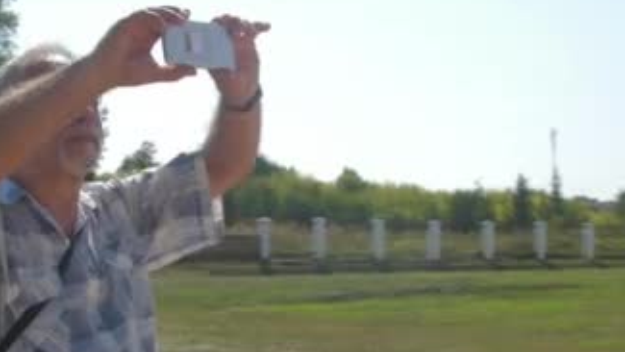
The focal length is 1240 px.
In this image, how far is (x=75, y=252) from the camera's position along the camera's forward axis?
2472mm

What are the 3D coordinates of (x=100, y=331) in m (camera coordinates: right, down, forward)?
(-0.42, 0.31, 2.45)

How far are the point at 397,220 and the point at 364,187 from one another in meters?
4.64

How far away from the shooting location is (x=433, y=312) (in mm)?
24214

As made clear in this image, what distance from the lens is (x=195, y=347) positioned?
17.7m

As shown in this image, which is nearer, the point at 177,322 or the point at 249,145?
the point at 249,145

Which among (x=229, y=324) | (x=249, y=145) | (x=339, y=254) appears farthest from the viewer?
(x=339, y=254)

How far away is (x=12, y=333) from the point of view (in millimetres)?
2296

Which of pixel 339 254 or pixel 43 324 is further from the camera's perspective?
pixel 339 254

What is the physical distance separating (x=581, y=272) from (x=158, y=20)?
39966mm

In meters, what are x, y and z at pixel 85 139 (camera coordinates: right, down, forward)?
(-0.46, -0.07, 2.50)

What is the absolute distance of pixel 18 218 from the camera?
2406mm

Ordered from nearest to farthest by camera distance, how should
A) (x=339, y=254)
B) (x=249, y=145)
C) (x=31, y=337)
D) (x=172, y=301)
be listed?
(x=31, y=337) → (x=249, y=145) → (x=172, y=301) → (x=339, y=254)

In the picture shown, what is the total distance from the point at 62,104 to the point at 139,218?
2.30 feet

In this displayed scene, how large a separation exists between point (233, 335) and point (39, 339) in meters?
17.5

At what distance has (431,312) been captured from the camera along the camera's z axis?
79.4 feet

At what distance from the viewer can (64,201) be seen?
2.52m

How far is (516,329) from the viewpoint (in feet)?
66.7

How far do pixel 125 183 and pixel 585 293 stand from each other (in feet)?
90.4

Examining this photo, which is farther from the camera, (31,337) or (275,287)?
(275,287)

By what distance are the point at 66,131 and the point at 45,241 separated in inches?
9.0

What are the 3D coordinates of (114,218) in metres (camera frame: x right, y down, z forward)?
(-0.44, 0.09, 2.71)

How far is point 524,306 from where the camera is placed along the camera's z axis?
2541 cm
